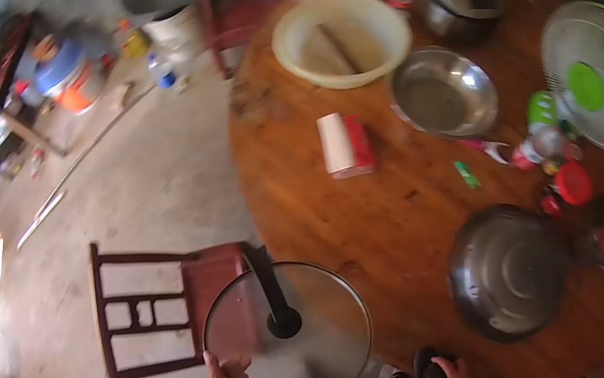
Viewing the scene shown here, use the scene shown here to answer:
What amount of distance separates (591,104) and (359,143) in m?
0.514

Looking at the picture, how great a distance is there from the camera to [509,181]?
71.2 centimetres

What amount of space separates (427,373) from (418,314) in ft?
0.418

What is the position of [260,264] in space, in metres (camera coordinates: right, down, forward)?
(-0.072, 0.127, 0.565)

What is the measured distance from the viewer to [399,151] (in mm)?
762

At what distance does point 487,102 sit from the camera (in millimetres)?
735

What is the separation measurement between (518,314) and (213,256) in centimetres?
91.4

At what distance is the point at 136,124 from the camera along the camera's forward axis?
1.667m

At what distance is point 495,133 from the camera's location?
2.494ft

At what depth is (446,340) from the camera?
24.28 inches

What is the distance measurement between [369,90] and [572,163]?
1.701 feet

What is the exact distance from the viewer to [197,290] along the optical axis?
1.056 meters

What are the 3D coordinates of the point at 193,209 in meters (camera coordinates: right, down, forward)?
(-0.475, 0.076, 1.431)

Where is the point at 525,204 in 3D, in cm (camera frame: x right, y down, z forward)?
(53.3, 1.6, 69.1)

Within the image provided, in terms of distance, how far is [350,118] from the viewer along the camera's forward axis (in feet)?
2.465

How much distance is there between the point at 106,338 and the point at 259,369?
0.653m

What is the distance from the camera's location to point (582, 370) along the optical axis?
58.7cm

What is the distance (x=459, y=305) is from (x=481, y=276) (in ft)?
0.267
